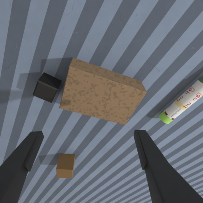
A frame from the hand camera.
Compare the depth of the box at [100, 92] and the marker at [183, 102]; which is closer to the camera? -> The box.
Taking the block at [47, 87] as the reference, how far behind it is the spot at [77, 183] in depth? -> 19.9 centimetres.
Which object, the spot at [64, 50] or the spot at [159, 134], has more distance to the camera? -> The spot at [159, 134].
